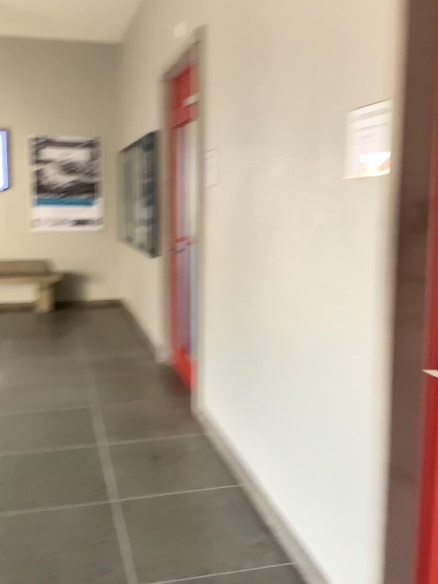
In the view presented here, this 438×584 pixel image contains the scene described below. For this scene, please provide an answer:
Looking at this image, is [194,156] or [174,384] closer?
[194,156]

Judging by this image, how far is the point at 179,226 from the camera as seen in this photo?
4.80m

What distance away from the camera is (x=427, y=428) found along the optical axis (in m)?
1.74

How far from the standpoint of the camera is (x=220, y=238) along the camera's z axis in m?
3.59

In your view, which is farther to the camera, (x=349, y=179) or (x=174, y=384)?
(x=174, y=384)

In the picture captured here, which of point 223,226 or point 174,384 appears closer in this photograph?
point 223,226

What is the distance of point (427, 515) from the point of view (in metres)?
1.76

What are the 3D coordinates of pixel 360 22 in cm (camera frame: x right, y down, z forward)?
(44, -84, 191)

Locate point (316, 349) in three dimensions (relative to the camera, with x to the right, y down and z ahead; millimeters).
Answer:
(366, 214, 2336)

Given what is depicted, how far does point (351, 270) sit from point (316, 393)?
56 cm

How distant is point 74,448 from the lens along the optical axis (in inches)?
138

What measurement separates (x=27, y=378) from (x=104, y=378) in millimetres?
575

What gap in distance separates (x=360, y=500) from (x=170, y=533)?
0.98 metres

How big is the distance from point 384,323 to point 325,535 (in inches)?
37.8

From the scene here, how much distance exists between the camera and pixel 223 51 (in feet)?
11.2

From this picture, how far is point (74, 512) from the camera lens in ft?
9.22

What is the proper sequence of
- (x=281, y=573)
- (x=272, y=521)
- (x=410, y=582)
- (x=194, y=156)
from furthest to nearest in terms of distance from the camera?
(x=194, y=156)
(x=272, y=521)
(x=281, y=573)
(x=410, y=582)

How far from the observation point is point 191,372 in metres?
4.55

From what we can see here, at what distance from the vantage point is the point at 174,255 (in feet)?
16.1

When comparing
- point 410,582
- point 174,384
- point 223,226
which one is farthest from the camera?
point 174,384

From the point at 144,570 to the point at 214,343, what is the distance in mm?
1573

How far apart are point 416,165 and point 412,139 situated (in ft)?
0.23

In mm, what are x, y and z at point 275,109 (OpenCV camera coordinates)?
(247, -788, 2662)
